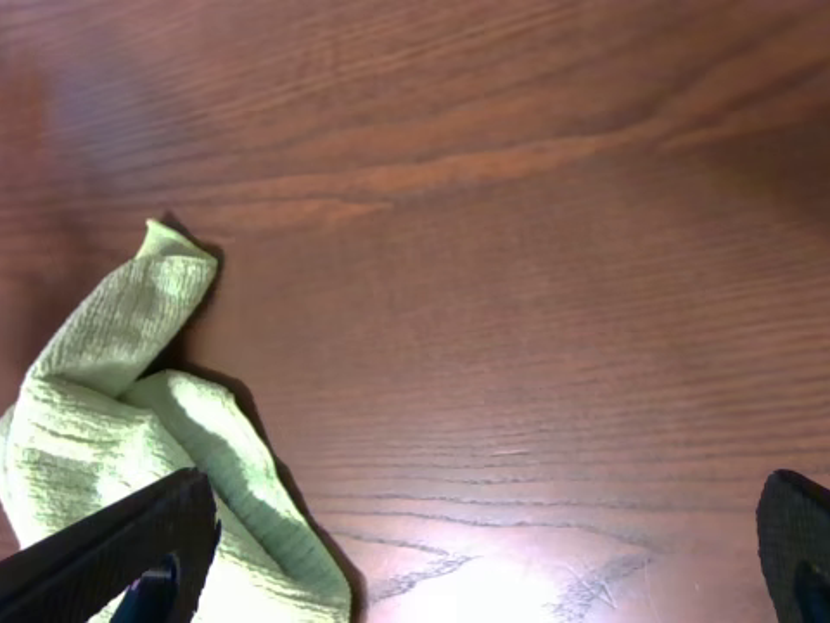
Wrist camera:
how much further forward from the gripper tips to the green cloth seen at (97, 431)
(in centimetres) 16.5 centimetres
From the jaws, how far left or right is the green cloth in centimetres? 20.1 centimetres left
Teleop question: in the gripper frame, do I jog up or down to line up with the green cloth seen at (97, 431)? down
